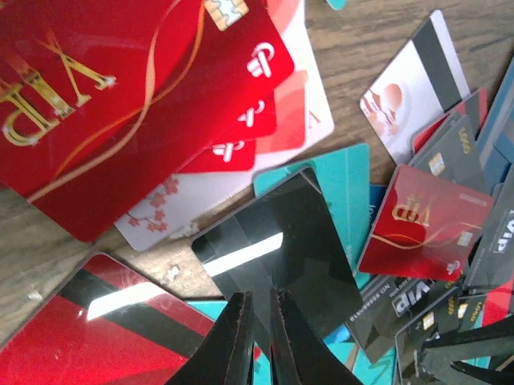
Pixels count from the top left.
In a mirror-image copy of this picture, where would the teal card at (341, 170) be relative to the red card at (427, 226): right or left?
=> right
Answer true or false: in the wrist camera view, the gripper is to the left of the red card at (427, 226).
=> true
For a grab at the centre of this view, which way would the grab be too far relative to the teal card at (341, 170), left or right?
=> left
